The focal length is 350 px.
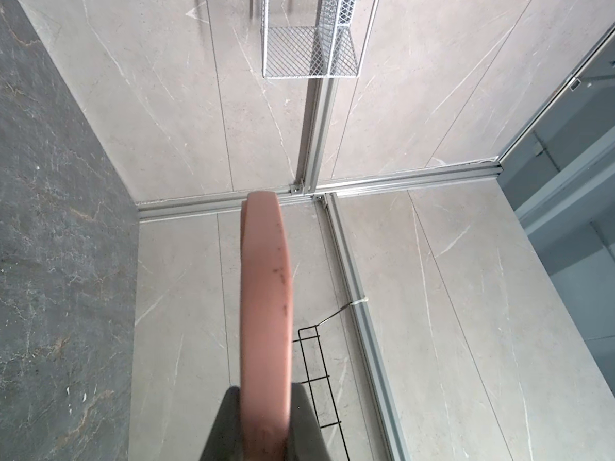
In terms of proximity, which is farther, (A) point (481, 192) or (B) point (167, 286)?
(A) point (481, 192)

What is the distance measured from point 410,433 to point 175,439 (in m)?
0.443

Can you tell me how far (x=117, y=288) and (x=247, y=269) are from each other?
2.061ft

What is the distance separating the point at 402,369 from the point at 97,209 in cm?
65.1

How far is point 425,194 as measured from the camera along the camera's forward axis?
956 millimetres

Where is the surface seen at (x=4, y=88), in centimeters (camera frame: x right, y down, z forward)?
(-32.3, -14.2, 32.5)

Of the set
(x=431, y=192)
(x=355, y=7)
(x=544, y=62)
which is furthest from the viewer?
(x=431, y=192)

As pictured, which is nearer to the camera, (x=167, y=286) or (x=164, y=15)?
(x=164, y=15)

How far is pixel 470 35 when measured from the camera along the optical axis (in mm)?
614

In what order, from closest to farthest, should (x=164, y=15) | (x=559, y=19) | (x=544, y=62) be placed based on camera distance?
1. (x=164, y=15)
2. (x=559, y=19)
3. (x=544, y=62)

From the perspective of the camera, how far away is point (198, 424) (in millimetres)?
662

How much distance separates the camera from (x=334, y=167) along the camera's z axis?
854 millimetres

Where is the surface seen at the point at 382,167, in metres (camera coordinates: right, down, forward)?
(0.181, -0.153, 0.900)

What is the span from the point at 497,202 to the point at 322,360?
0.607 meters

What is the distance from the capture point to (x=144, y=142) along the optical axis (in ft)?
2.100

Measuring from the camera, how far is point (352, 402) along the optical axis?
2.329ft

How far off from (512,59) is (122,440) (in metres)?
0.937

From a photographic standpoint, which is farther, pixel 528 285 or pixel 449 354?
pixel 528 285

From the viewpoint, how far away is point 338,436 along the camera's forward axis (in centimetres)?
67.6

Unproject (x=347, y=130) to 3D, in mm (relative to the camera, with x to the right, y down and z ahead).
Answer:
(81, -203, 751)

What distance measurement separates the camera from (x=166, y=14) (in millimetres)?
453

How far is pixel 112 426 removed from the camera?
1.706 ft

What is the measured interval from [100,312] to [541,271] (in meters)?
0.944
